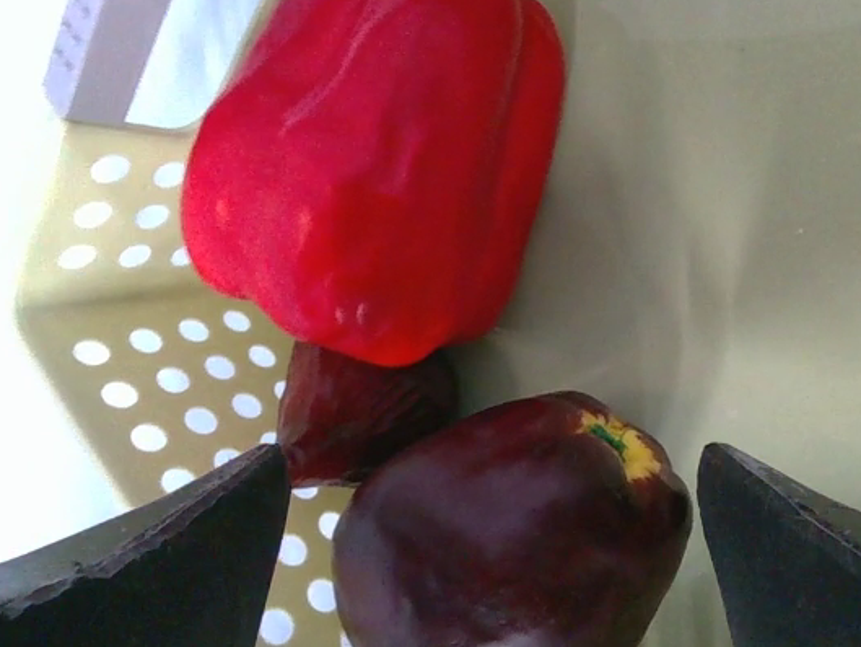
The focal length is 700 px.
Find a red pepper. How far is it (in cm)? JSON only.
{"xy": [371, 157], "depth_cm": 13.5}
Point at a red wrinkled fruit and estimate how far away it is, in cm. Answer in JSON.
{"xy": [358, 408], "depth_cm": 17.4}
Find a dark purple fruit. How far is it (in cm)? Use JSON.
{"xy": [516, 527], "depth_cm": 13.4}
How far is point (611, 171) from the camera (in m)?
0.172
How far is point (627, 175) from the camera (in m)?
0.170
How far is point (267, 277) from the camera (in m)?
0.144
